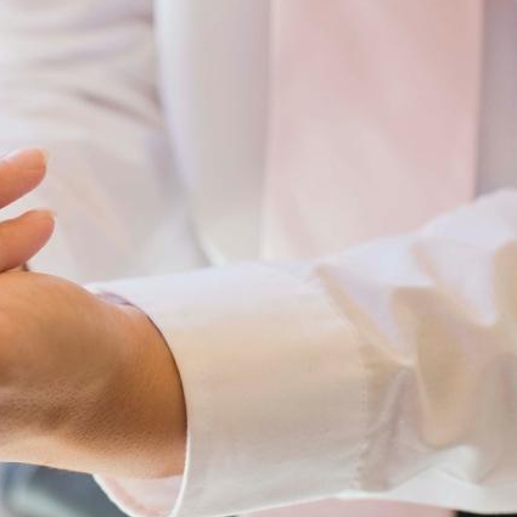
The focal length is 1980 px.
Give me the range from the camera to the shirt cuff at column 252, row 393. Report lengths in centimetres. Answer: 75.5
